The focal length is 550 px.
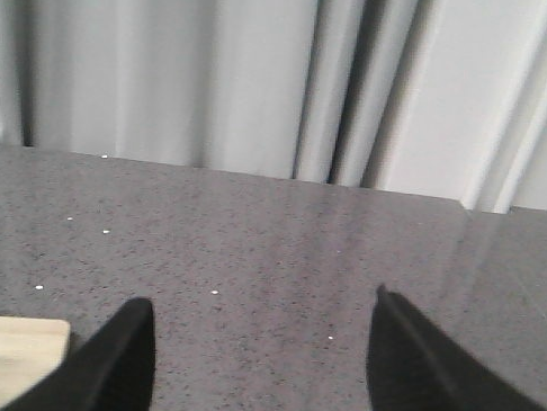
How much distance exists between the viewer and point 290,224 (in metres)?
0.647

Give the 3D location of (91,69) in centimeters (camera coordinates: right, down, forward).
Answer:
(-22.3, -16.7, 67.3)

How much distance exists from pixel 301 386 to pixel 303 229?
0.229m

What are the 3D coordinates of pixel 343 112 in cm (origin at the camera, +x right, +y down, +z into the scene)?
(9.4, -12.5, 73.0)

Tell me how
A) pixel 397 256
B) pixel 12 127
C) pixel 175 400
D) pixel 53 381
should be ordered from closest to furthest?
pixel 53 381 → pixel 175 400 → pixel 397 256 → pixel 12 127

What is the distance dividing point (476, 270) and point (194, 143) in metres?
0.379

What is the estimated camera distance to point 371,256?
2.037 feet

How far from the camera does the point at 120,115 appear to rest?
68.1cm

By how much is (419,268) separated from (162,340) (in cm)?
30.2

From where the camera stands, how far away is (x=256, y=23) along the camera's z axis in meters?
0.646

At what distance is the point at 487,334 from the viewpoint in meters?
0.543

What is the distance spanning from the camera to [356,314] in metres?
0.532

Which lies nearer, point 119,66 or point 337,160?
point 119,66

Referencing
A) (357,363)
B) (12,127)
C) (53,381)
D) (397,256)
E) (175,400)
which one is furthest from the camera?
(12,127)

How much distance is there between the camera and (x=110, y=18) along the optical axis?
637mm

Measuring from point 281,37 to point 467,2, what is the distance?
0.721ft

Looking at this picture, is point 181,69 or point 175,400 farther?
point 181,69

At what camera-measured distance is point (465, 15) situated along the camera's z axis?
648 millimetres

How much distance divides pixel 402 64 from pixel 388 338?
0.647m

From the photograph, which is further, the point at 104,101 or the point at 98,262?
the point at 104,101

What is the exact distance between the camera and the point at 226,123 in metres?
0.712

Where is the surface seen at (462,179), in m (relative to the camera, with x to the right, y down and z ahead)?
(0.259, -0.036, 0.761)

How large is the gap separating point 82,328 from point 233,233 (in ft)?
0.666
